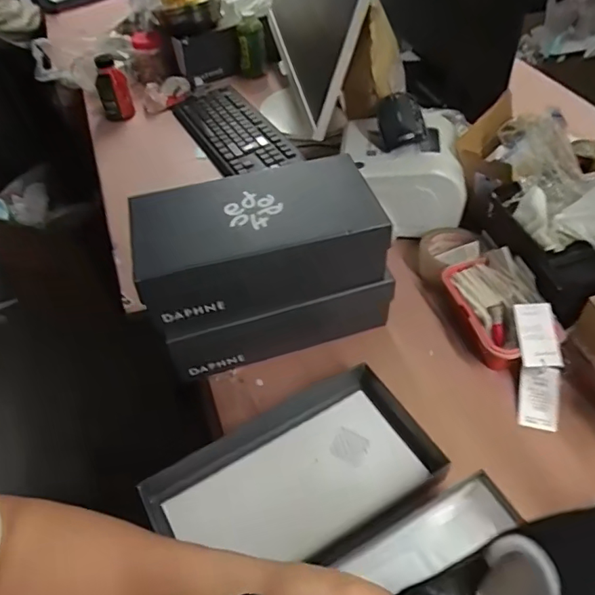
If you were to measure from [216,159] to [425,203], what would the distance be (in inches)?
16.70

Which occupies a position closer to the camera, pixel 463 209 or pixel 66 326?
pixel 463 209

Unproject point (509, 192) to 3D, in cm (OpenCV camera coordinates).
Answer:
(31.3, -15.6, 77.6)

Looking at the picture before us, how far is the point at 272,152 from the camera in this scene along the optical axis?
39.17 inches

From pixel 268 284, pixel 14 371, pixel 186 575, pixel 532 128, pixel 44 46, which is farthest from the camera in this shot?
pixel 14 371

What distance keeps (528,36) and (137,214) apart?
1.770 metres

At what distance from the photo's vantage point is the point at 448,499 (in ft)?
1.699

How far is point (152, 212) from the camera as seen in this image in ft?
2.038

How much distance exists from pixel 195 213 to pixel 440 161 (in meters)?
0.368

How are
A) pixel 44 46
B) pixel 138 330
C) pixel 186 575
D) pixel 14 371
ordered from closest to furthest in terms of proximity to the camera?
pixel 186 575 → pixel 44 46 → pixel 14 371 → pixel 138 330

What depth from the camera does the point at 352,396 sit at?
2.168ft

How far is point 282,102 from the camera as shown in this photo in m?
1.195

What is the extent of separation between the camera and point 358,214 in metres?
0.601

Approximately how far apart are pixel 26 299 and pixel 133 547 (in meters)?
1.588

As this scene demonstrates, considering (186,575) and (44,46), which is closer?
(186,575)

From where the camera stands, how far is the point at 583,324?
632mm

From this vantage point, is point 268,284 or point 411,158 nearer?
point 268,284

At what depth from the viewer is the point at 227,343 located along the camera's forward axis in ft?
2.174

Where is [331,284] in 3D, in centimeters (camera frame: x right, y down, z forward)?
(4.2, -1.6, 64.9)

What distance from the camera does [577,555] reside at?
315 millimetres

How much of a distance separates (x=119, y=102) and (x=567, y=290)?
2.931ft

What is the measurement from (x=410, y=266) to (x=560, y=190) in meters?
0.225

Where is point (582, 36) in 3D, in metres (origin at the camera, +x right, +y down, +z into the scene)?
(1.043, -0.956, 1.922)
